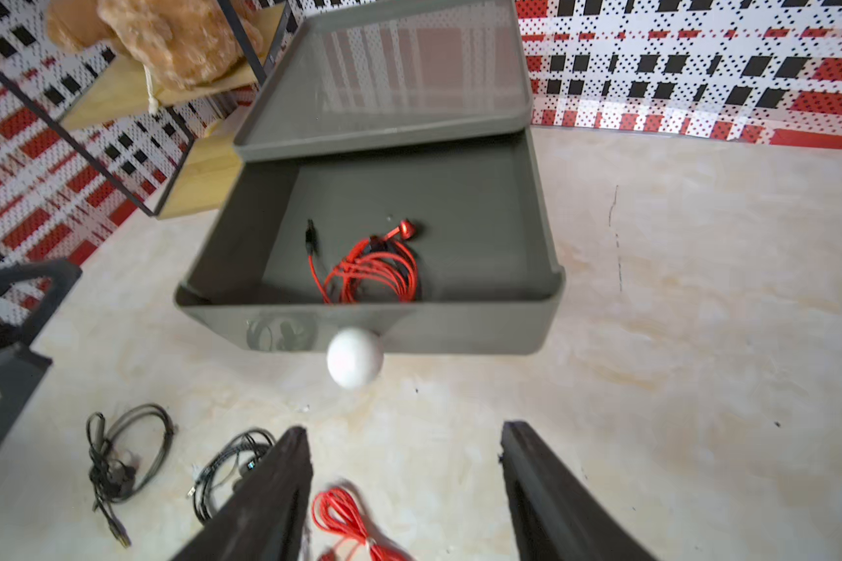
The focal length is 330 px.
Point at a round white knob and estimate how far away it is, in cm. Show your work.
Position in the image: (356, 352)
Edge pixels: (327, 357), (383, 357)
Size in pixels = 383 - 327 = 56 px
Actual size: about 2.7 cm
Depth = focal length * actual size / size in pixels = 330 * 2.7 / 56 = 15.9 cm
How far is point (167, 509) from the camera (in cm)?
31.4
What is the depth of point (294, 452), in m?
0.086
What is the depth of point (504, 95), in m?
0.204
